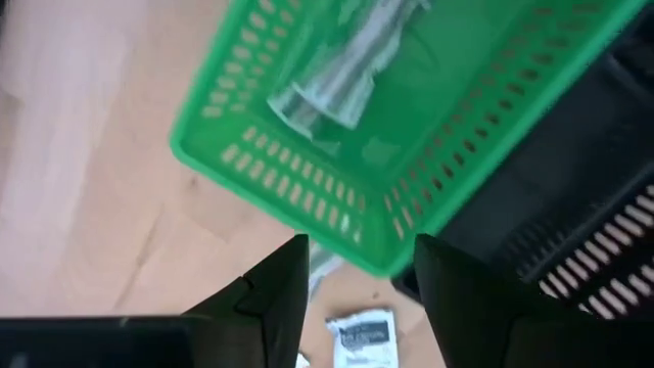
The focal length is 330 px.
Along the approach direction, how far must the gripper still advance to reach the green perforated plastic bin seen at 410,153? [m] Number only.
Answer: 0.080
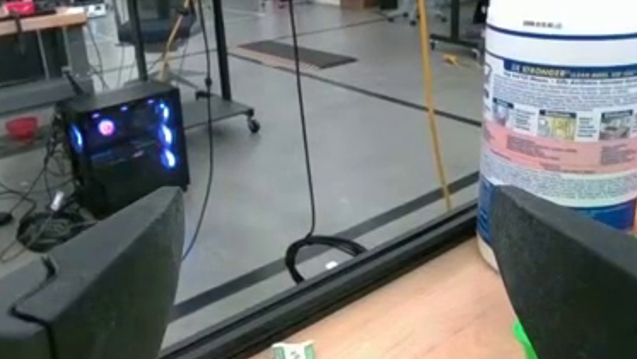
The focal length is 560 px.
Along the approach direction, how far must the gripper still advance to reach the white tub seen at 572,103? [m] Number only.
Answer: 0.201
